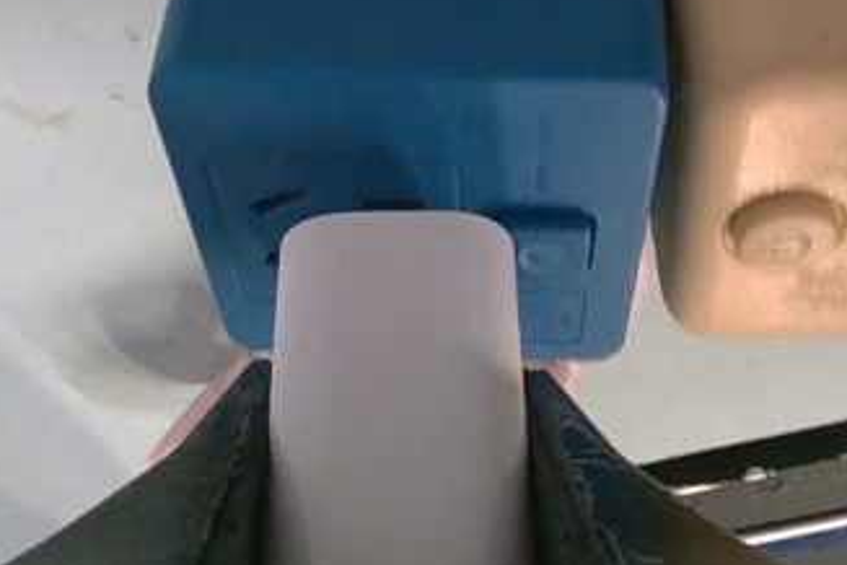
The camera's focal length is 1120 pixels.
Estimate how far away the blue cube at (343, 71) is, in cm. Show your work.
Actual span ≈ 5.7 cm
Endpoints: (154, 71), (666, 71)
Span in the image = 666 - 154 = 512 px
Depth = focal length · actual span / span in the image = 1120 · 5.7 / 512 = 12.5 cm
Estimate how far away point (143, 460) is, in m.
0.349
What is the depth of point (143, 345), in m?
0.304
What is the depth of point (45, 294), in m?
0.284
